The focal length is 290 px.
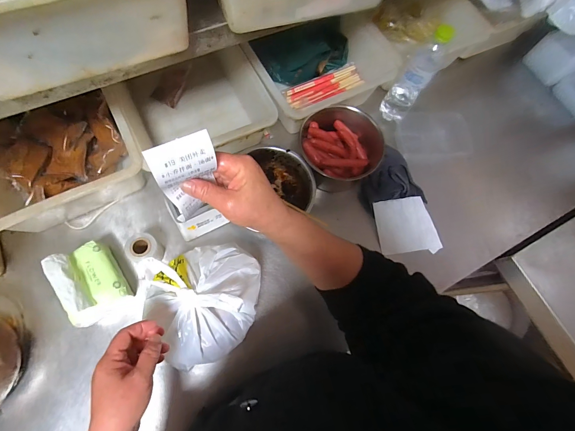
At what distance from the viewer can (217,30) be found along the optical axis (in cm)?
37.7

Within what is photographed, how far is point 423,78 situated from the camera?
57.6 centimetres

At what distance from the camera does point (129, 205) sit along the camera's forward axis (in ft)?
1.93

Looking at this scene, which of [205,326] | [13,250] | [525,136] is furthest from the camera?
[525,136]

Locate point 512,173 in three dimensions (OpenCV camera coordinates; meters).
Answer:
(0.579, -0.109, 0.754)

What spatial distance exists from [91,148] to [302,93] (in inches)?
18.03

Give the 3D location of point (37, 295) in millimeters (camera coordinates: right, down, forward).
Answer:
(-443, 141, 497)

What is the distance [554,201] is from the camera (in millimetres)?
712

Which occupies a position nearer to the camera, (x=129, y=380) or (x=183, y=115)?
(x=129, y=380)

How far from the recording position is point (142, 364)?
0.32 m

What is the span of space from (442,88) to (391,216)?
1.812 feet

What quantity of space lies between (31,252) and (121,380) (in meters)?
0.38

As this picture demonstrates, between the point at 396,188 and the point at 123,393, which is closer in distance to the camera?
the point at 123,393

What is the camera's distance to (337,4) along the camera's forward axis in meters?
0.39

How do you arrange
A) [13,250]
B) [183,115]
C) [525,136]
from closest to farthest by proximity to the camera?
[13,250] < [183,115] < [525,136]

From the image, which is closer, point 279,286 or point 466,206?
point 279,286

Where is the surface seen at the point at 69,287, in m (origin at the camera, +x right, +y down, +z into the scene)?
(-0.335, 0.110, 0.434)

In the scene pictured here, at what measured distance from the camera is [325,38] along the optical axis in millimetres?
667

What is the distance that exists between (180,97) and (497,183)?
31.21 inches

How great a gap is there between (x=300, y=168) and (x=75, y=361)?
1.755 feet

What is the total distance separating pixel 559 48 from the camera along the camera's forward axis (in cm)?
78.6

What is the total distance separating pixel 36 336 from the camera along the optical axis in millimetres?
491

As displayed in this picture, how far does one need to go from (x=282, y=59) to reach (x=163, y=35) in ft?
1.34
